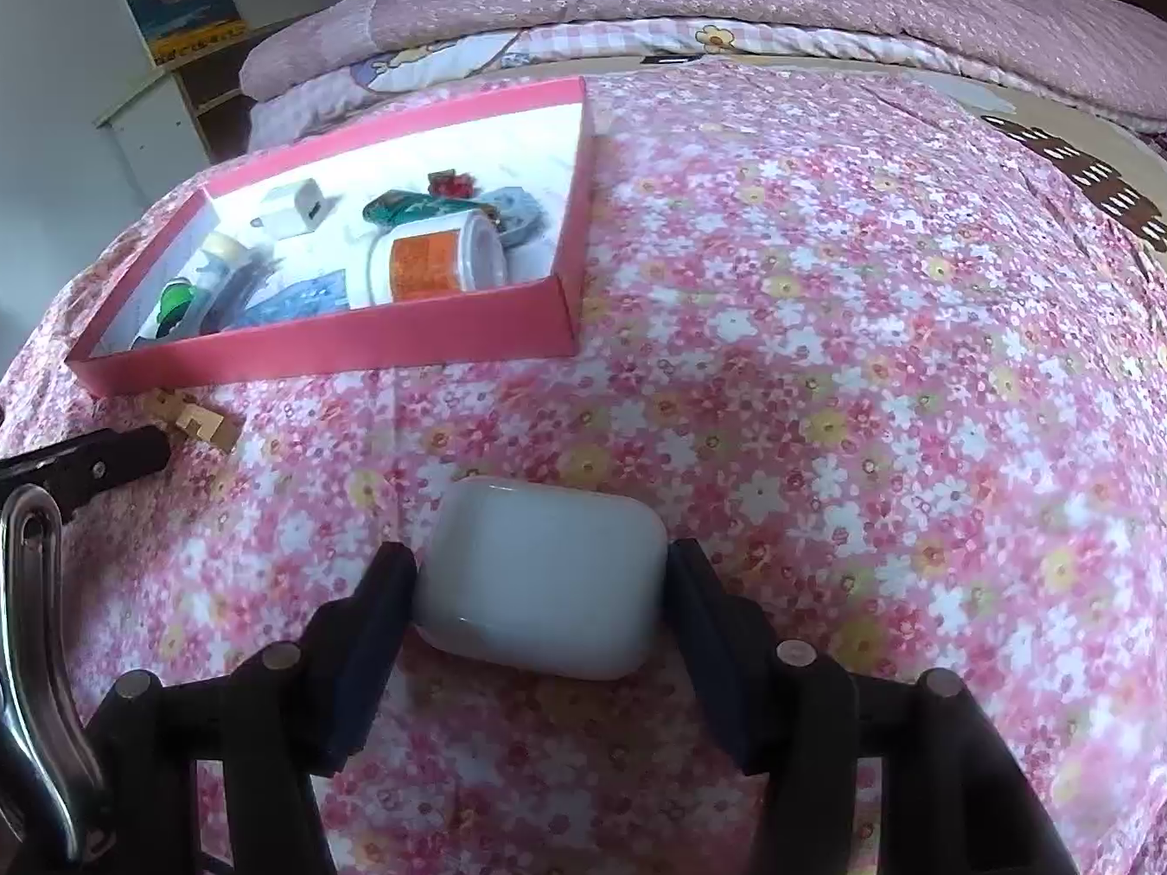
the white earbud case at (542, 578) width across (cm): 5.2
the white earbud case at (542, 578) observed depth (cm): 10.6
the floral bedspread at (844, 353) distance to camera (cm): 14.6
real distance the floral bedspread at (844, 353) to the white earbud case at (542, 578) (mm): 114
